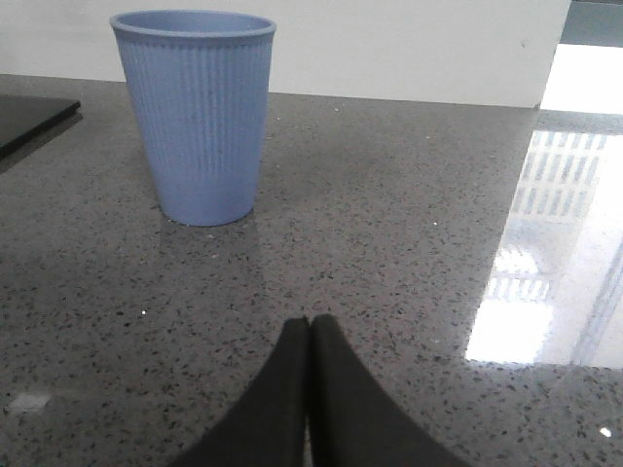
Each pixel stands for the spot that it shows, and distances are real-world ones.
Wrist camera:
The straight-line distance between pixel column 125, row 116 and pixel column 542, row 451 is 419 mm.
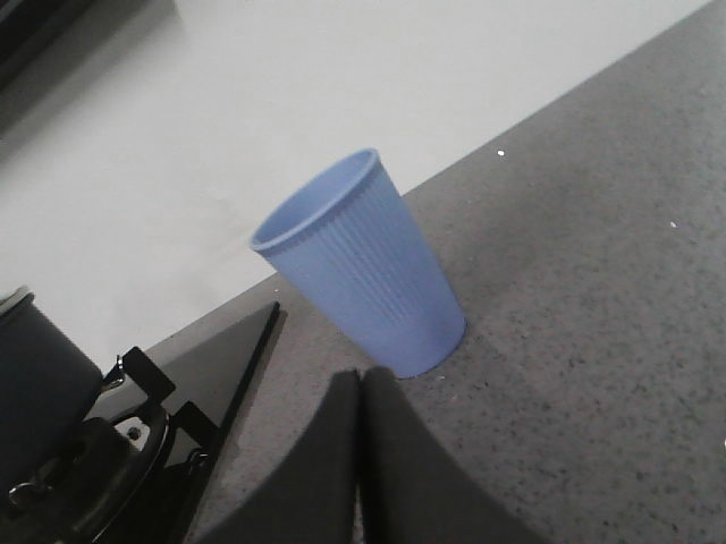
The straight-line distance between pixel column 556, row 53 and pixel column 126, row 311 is 553 mm.
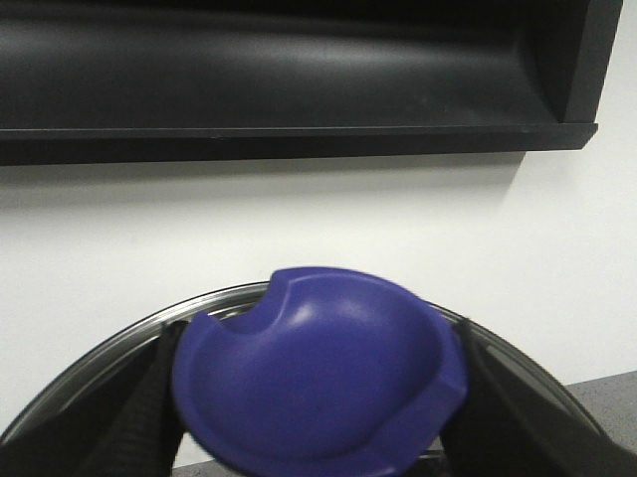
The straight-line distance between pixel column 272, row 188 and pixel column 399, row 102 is 125 mm.
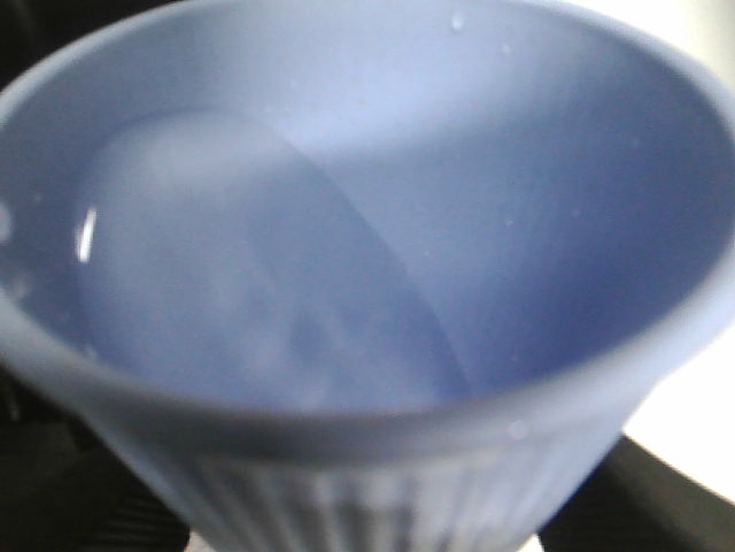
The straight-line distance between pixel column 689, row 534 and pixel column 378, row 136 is 91 mm.
